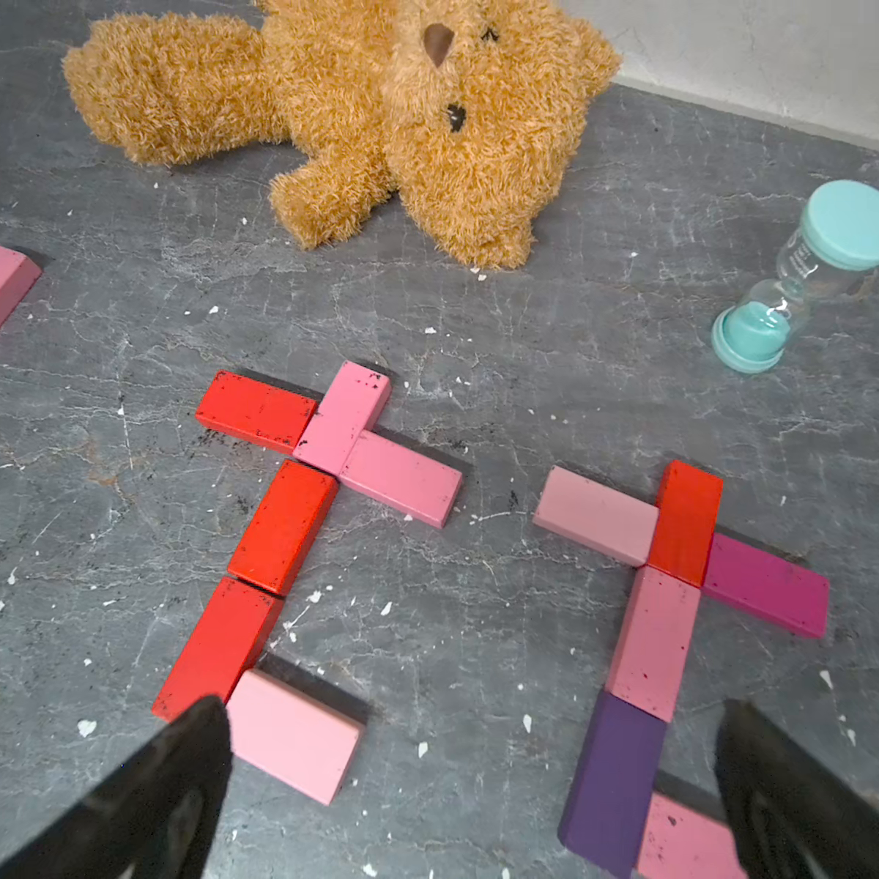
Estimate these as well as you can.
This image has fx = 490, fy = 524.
- Which way should I jog the tool to line it up with the purple block at <611, 792>, left or right? Answer in a sentence.
- To center on the purple block at <611, 792>, the arm must translate right.
- sideways + vertical offset from gripper axis to the light pink block at <294, 737>
Answer in a sentence.
- In the plane perpendicular to the gripper's axis, the tool must move to align with the light pink block at <294, 737> by 0.083 m left and 0.118 m down.
- Report the distance the light pink block at <294, 737> lies ahead of the fingertips along the gripper's heading. Answer in a sentence.
- For the fingertips to be even with the light pink block at <294, 737>, the arm must advance 0.077 m.
- Does the hand have to go higher or lower in its camera image to point at the purple block at <611, 792>? Answer in a sentence.
- To face the purple block at <611, 792> head-on, the arm should shift in its camera frame down.
- How far away along the pointing direction is the purple block at <611, 792> from the gripper fingertips? Answer in a sentence.
- The axial distance from the jaws to the purple block at <611, 792> is 0.065 m.
